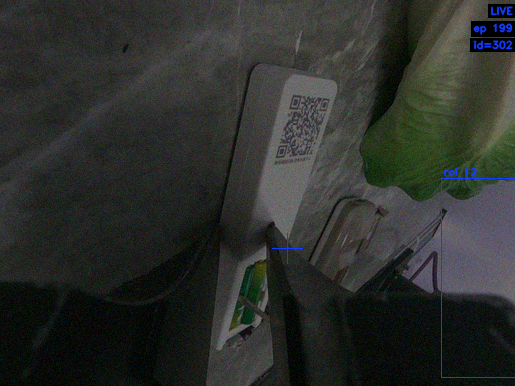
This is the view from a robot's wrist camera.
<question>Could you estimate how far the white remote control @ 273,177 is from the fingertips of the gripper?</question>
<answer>3.3 cm</answer>
